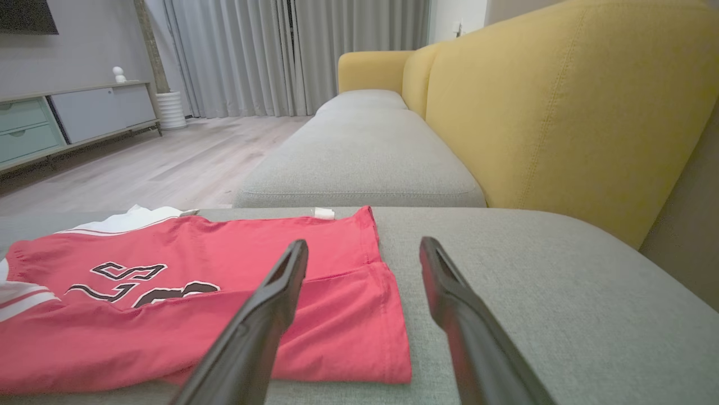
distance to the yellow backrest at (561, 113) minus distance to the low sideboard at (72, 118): -1.33 metres
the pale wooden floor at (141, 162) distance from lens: 1.90 metres
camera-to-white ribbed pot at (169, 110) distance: 2.79 metres
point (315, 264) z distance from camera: 0.28 metres
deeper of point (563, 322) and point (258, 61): point (258, 61)
